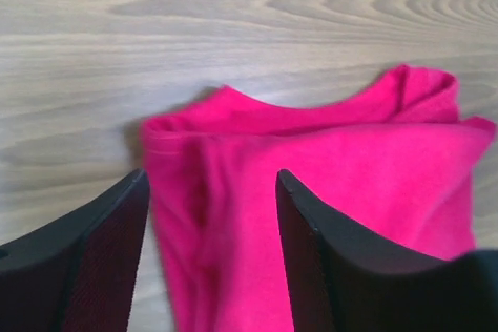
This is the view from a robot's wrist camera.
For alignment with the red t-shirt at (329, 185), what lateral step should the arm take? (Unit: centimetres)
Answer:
Right: 6.4 cm.
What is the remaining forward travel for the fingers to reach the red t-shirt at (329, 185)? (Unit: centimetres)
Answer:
Approximately 4.2 cm.
